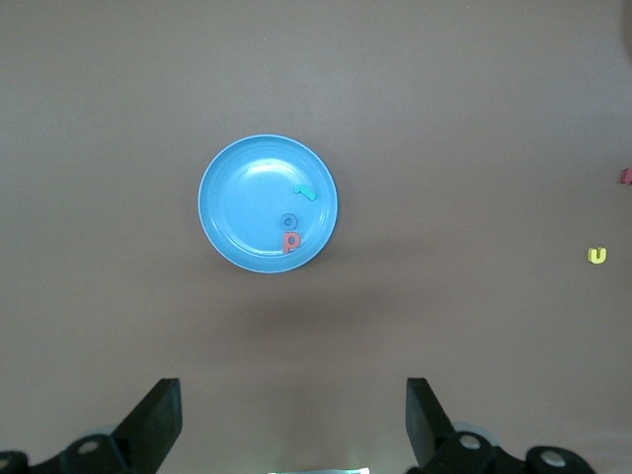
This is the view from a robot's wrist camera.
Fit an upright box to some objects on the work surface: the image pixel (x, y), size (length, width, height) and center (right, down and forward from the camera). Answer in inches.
blue plate: [268, 202]; [7.6, 7.5, 0.8]; [-2.7, -1.9, 22.0] in

